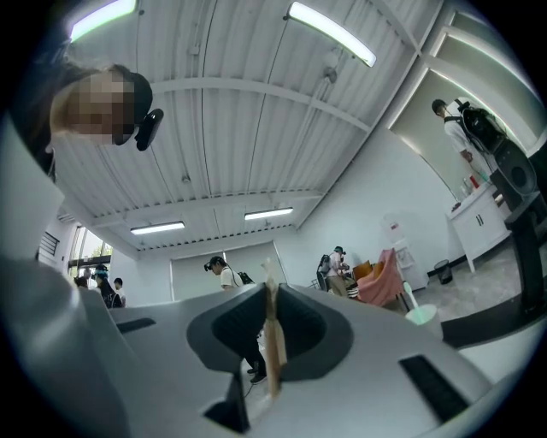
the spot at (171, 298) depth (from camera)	2.66 m
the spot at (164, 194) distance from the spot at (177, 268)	2.56 m
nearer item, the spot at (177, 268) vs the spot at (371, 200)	The spot at (371, 200)
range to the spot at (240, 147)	1.73 m
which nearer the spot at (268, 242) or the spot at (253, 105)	The spot at (253, 105)
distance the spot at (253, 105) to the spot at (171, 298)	4.70 m
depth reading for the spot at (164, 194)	1.85 m
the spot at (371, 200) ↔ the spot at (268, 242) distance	3.30 m
